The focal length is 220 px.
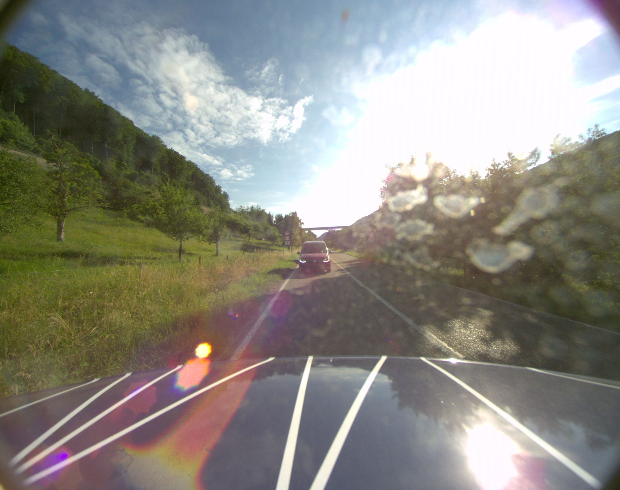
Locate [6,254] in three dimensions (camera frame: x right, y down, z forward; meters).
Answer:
(-13.93, 0.34, 9.94)

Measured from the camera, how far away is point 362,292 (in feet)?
24.4

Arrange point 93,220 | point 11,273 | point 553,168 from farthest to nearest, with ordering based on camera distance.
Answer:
point 93,220
point 553,168
point 11,273

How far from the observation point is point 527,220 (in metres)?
7.53

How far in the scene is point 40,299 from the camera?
4633 millimetres

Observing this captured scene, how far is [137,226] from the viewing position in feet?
114

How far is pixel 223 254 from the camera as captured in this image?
2781cm

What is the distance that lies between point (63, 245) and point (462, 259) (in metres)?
22.5

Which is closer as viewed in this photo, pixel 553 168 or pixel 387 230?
pixel 553 168

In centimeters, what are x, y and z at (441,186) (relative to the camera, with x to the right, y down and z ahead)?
(950, -447, 1590)

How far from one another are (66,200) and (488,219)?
84.0 ft

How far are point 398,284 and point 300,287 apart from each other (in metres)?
3.81

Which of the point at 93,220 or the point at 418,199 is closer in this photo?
the point at 418,199

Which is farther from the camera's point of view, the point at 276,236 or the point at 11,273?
the point at 276,236

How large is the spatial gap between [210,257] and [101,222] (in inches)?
784

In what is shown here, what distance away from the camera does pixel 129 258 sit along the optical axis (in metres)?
14.3

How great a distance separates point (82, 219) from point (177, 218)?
89.0 feet

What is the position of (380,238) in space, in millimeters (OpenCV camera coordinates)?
(6063, -740, 19105)

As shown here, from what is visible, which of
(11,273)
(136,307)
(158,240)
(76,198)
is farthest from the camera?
(158,240)

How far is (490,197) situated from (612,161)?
182 inches

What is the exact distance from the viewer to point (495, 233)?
9956mm

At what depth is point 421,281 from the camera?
905 cm

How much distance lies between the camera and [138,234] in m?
26.6
